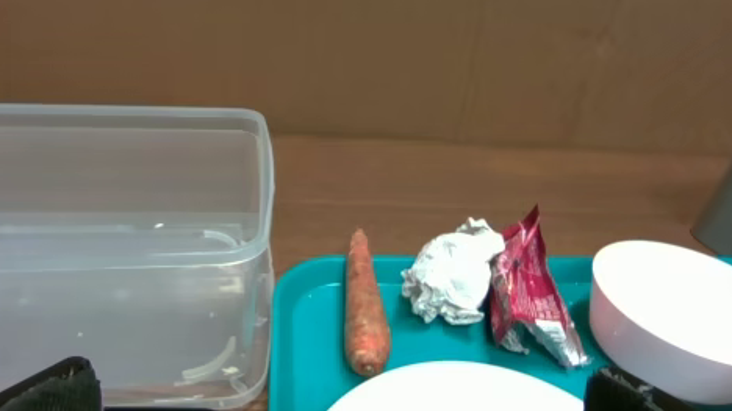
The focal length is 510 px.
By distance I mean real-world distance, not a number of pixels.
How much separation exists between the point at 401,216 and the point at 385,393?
0.722ft

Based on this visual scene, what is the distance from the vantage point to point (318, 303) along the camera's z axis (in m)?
0.352

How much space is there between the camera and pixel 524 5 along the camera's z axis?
559 mm

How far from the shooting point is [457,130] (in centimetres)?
63.0

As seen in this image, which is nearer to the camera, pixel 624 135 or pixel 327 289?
pixel 327 289

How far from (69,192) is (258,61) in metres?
0.263

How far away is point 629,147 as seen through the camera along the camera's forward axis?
26.09 inches

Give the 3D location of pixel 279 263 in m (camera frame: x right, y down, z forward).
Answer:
(-0.068, 0.045, 0.392)

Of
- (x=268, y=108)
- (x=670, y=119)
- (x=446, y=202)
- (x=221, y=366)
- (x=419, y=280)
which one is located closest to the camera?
(x=221, y=366)

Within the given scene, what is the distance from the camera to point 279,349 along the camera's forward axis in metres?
0.303

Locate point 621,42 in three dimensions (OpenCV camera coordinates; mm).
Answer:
(291, -185, 589)

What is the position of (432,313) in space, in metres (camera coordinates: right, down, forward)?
(0.043, 0.071, 0.334)

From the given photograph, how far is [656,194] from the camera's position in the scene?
56.3 centimetres

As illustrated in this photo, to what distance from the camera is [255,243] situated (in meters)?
0.237

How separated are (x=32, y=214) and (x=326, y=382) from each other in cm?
27.3

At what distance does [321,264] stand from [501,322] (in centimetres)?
13.0

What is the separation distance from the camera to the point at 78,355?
0.812ft

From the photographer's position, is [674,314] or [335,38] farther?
[335,38]

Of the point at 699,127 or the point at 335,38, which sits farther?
the point at 699,127

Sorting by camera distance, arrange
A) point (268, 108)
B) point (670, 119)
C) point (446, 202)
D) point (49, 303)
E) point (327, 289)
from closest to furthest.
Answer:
point (49, 303) → point (327, 289) → point (446, 202) → point (268, 108) → point (670, 119)

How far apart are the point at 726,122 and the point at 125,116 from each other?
2.279ft

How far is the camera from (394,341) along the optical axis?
0.329 m

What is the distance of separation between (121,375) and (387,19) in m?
0.442
